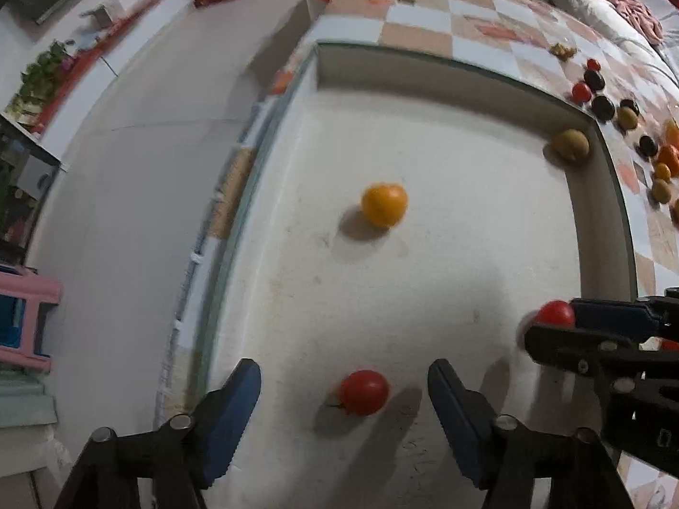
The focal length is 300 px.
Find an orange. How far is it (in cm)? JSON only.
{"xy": [384, 201], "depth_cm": 12.9}
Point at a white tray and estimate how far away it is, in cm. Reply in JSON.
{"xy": [501, 232], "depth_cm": 14.6}
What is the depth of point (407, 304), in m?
0.139
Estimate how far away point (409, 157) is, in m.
0.158
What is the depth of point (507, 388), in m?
0.127
